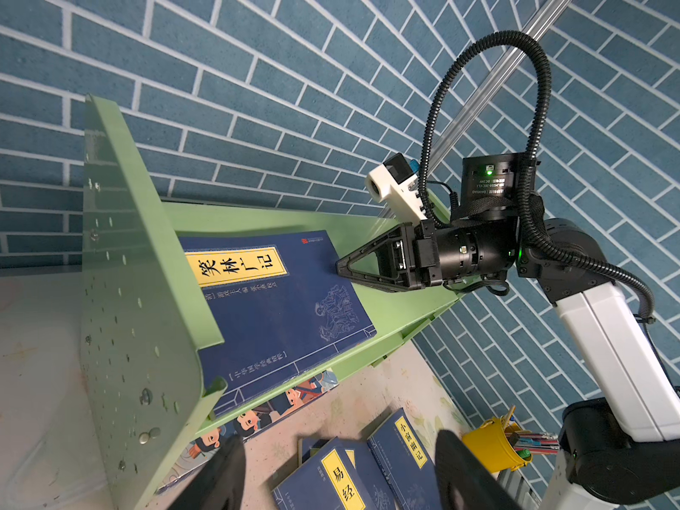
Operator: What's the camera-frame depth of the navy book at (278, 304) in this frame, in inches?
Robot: 9.7 inches.
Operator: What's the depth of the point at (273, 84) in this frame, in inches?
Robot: 17.7 inches.
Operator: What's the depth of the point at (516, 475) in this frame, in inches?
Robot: 28.1 inches.
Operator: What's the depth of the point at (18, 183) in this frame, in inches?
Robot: 14.1 inches.
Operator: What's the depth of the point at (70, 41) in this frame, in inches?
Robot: 12.0 inches.
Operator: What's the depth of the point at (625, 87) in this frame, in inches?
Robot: 23.4 inches.
